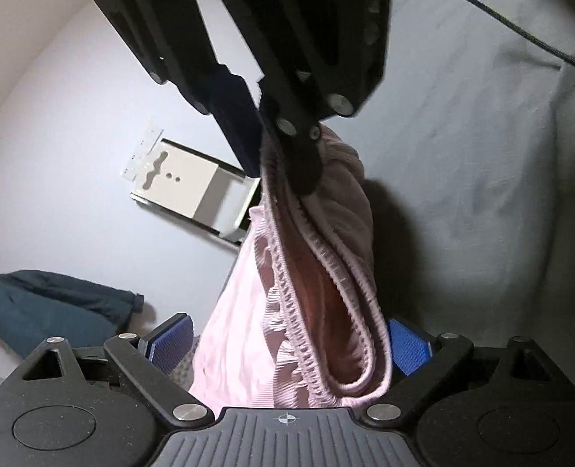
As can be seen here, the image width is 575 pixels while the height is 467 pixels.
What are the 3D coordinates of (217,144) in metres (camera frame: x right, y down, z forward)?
(-0.384, -0.493, 1.769)

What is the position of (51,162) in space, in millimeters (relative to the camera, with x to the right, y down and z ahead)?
(-1268, -392, 1434)

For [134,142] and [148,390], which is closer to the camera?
[148,390]

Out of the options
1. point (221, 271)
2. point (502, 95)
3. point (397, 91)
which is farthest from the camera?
point (221, 271)

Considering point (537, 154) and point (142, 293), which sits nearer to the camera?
point (537, 154)

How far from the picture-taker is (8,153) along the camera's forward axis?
1.330m

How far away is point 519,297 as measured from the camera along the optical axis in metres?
0.108

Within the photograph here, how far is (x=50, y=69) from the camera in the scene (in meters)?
1.457

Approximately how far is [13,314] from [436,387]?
1468mm

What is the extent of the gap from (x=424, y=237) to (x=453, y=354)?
0.356ft

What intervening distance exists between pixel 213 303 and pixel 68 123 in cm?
129.9

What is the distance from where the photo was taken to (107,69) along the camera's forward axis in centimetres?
159.2

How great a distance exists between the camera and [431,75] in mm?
247

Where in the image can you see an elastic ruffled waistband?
(323, 285)

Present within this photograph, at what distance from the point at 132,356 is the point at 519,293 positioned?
0.464 ft

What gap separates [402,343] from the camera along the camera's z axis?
4.60 inches

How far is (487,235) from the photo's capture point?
138 mm

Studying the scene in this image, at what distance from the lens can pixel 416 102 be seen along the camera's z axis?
253mm
